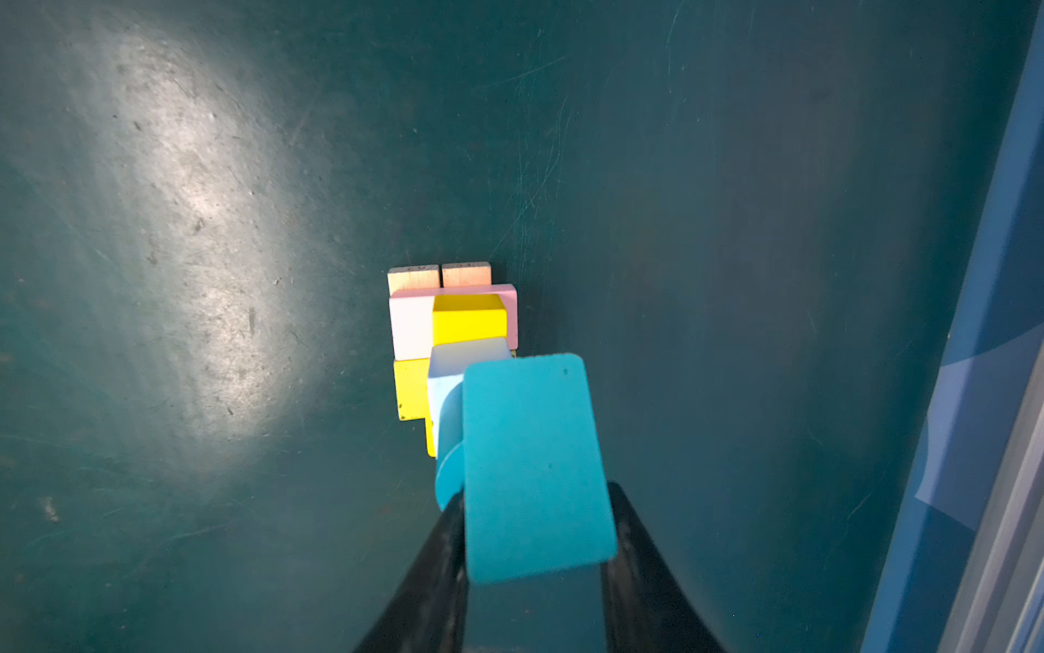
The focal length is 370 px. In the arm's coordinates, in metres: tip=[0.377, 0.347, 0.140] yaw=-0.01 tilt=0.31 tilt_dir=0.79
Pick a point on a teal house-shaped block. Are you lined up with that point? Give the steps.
Teal house-shaped block: at (530, 463)
Going straight down, the gripper lands at: (475, 337)
Offset right in the image ~ 0.000 m
Offset up in the image ~ 0.021 m, after correcting for the viewing angle (in raw pixels, the point is below the landing spot)
Image right, in the arm's axes = (cos(yaw), sin(yaw)) = (cos(-0.01), sin(-0.01)) = (1.000, -0.010)
Image up, in the arm's axes = (-sin(yaw), cos(yaw)) = (0.010, 1.000)
Move = offset right * image right + offset up * image up = 0.000 * (1.000, -0.010) + 0.021 * (0.010, 1.000) = (0.000, 0.021) m
New position = tip + move = (0.377, 0.347) + (0.000, 0.021) = (0.377, 0.368) m
Length of the move = sqrt(0.000**2 + 0.021**2) = 0.021 m
Lined up (within 0.02 m)? 0.021 >= 0.02, so no
